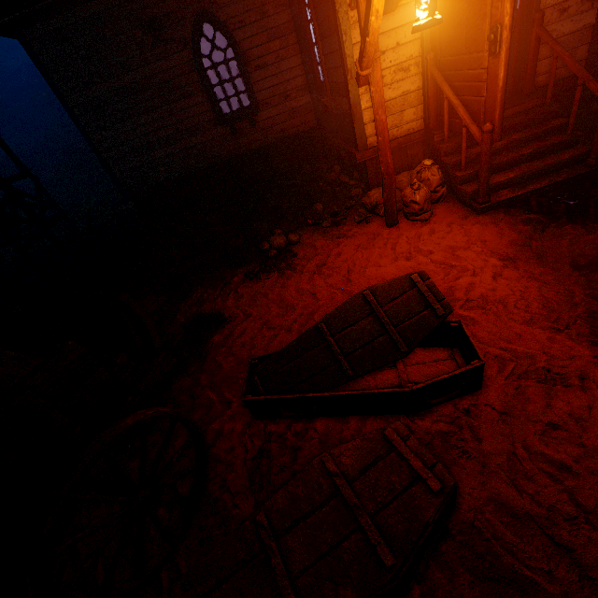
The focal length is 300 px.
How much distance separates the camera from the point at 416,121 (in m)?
5.12

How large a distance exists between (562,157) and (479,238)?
196 centimetres

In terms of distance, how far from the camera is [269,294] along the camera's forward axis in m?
4.41

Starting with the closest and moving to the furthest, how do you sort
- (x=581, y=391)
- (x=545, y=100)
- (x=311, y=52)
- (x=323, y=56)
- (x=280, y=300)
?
(x=581, y=391)
(x=280, y=300)
(x=545, y=100)
(x=323, y=56)
(x=311, y=52)

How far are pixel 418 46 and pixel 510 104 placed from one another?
1.76 m

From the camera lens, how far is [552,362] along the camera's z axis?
2.45 m

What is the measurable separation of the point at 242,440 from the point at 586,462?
8.17 feet

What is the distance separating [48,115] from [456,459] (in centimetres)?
4415

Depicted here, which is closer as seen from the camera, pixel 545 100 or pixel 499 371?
pixel 499 371

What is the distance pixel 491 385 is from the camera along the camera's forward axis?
2445 millimetres

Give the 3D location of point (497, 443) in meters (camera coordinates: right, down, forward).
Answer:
(1.41, 1.03, 2.13)

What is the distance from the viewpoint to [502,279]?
3279mm

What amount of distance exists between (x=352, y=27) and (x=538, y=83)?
3356mm

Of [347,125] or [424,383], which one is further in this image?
[347,125]

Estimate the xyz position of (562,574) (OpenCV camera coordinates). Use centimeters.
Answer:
(140, 146, 159)

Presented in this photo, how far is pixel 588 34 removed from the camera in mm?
4723

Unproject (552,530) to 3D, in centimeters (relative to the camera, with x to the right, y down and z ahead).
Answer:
(146, 133, 172)

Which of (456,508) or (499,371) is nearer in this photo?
(456,508)

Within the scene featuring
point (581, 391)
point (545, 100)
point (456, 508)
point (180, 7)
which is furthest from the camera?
point (180, 7)

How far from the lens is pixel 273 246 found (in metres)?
5.23

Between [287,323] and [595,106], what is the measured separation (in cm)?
730

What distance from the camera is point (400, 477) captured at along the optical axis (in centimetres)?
179

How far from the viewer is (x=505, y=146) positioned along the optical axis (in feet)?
15.1
